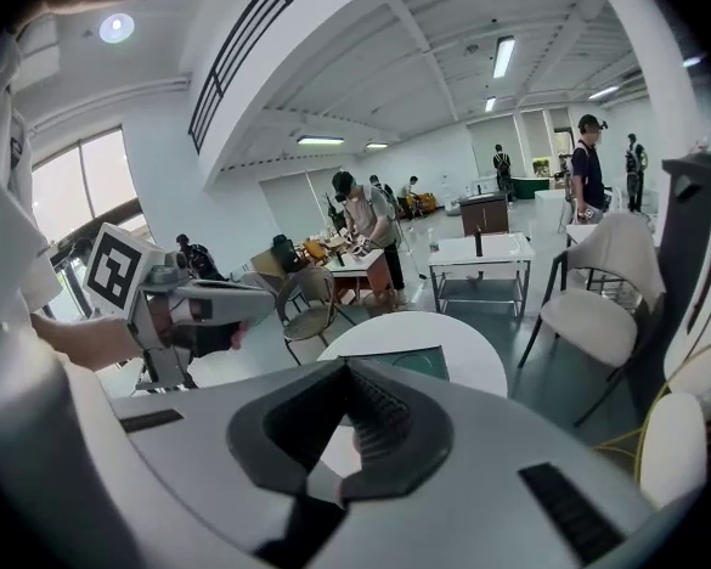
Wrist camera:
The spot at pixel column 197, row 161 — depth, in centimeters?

236.1 cm

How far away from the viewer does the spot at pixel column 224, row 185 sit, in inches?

114.0 in

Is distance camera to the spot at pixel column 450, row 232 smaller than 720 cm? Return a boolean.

True

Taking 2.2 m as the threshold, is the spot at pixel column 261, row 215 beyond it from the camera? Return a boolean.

True

